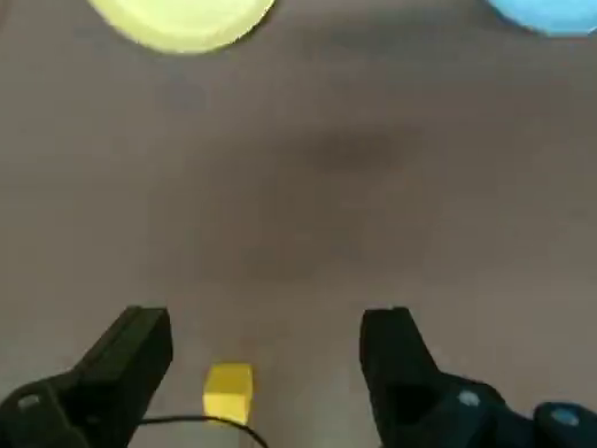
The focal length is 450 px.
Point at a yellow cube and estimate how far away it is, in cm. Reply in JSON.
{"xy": [229, 387], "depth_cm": 52.1}
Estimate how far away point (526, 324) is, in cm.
49.8
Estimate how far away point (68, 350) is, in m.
0.574
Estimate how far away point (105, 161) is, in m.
0.456
